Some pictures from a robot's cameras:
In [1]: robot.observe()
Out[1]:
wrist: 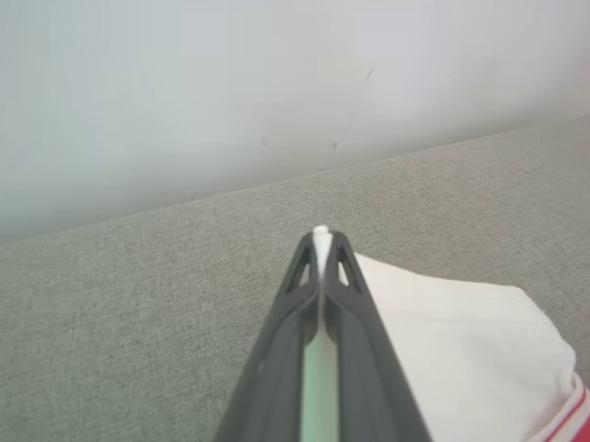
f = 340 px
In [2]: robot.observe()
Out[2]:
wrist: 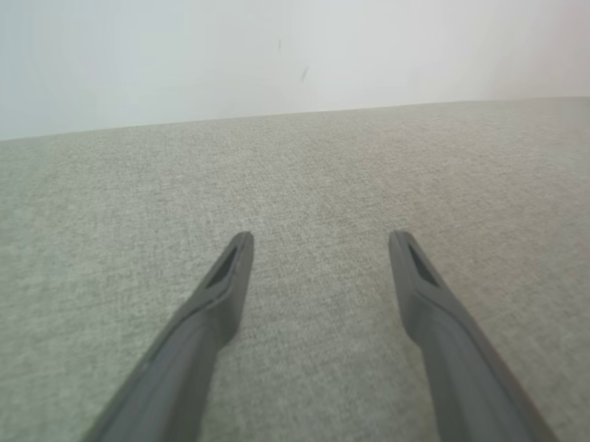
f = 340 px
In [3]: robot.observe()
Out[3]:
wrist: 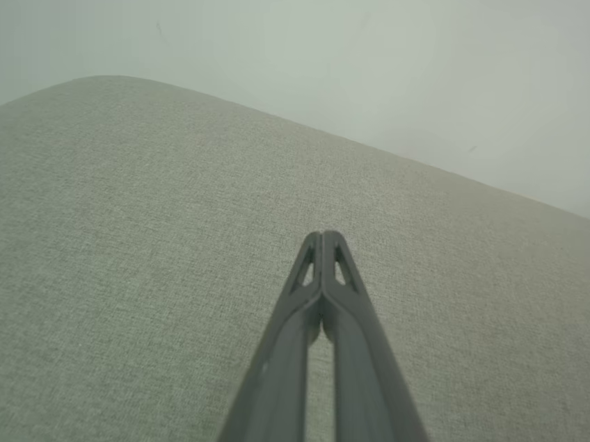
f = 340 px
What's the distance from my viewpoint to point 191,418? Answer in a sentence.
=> In this image, the depth of point 191,418 is roughly 15.6 centimetres.
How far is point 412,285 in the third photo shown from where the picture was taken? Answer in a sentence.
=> From the look of it, point 412,285 in the third photo shown is 24.0 centimetres from the camera.
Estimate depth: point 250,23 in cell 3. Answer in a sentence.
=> Measured from the camera, point 250,23 in cell 3 is 55.9 centimetres away.
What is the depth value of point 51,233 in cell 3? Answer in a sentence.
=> Along the camera's viewing axis, point 51,233 in cell 3 is 21.4 centimetres out.
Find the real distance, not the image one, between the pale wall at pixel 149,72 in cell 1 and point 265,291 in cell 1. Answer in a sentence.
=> The direct distance between the pale wall at pixel 149,72 in cell 1 and point 265,291 in cell 1 works out to 22.1 centimetres.
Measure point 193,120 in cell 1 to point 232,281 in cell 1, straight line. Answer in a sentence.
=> The straight-line distance between point 193,120 in cell 1 and point 232,281 in cell 1 is 20.5 centimetres.
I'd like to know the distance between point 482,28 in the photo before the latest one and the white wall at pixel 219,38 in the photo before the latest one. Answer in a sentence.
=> From point 482,28 in the photo before the latest one to the white wall at pixel 219,38 in the photo before the latest one it is 41.5 centimetres.
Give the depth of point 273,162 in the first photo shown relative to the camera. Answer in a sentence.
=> The distance from the camera to point 273,162 in the first photo shown is 40.5 centimetres.
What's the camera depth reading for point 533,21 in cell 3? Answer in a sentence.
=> Point 533,21 in cell 3 has a depth from the camera of 49.4 centimetres.
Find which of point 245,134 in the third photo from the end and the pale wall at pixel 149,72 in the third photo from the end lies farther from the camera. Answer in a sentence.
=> Between point 245,134 in the third photo from the end and the pale wall at pixel 149,72 in the third photo from the end, the more distant from the lens is point 245,134 in the third photo from the end.
